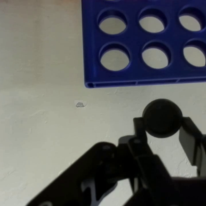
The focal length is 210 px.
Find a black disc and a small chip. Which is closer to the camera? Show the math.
Black disc: at (162, 118), depth ≈ 15.6 cm
Small chip: at (80, 104), depth ≈ 34.8 cm
Comparison: 15.6 < 34.8
Closer to the camera: black disc
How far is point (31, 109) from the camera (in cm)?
33.6
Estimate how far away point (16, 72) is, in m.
0.34
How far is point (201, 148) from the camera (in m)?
0.12
